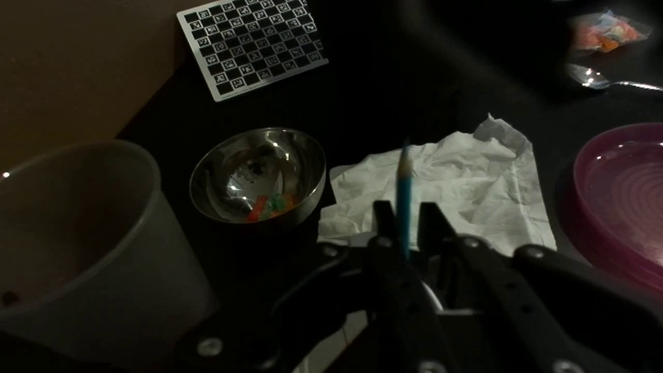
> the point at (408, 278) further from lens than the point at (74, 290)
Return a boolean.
False
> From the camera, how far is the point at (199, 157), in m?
0.456 m.
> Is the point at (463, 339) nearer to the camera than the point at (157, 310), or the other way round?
The point at (463, 339).
